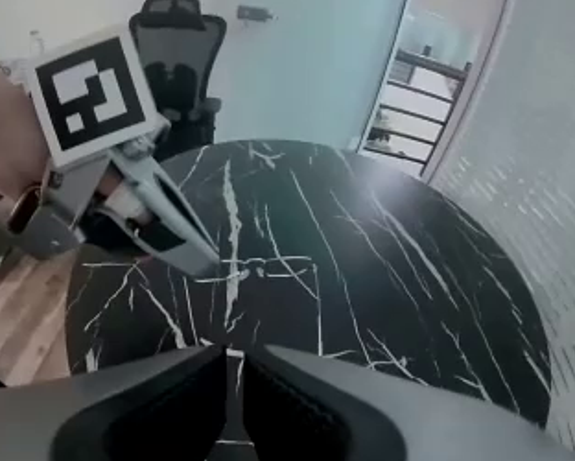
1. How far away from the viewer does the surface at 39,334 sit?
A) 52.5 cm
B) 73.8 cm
B) 73.8 cm
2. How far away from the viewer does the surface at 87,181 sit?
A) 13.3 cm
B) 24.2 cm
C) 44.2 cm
A) 13.3 cm
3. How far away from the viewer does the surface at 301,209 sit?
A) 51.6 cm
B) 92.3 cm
A) 51.6 cm
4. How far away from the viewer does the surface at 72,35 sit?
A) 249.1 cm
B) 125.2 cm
B) 125.2 cm
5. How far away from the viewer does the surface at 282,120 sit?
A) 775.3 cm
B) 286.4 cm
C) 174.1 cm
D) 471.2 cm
C) 174.1 cm
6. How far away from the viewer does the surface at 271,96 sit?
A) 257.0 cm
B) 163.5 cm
B) 163.5 cm
